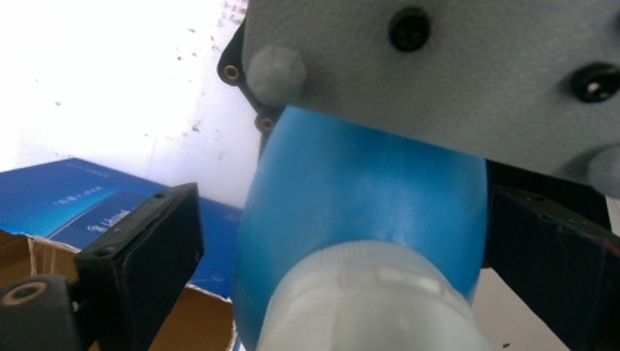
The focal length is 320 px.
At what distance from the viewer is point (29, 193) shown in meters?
0.263

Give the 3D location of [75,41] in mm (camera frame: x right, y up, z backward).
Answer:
(-252, 144, -337)

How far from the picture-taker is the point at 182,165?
1.205 ft

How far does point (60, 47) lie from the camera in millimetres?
339

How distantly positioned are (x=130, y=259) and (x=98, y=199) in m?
0.277

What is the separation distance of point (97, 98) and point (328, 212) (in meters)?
0.382

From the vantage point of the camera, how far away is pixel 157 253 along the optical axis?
7.5 centimetres

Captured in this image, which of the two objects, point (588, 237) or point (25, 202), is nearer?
point (588, 237)

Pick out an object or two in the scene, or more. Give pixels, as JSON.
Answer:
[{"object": "pale cap", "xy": [366, 300]}]

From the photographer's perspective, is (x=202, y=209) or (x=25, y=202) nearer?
(x=25, y=202)

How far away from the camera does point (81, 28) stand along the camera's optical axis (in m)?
0.334

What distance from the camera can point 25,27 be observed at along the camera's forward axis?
0.335m

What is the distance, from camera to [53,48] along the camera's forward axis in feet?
1.113

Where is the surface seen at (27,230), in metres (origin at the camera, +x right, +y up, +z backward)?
(-0.197, -0.038, -0.219)

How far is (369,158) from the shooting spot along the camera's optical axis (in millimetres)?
72

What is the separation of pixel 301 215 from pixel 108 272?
4.0cm

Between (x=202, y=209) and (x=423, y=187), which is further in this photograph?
(x=202, y=209)

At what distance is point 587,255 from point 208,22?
358 mm
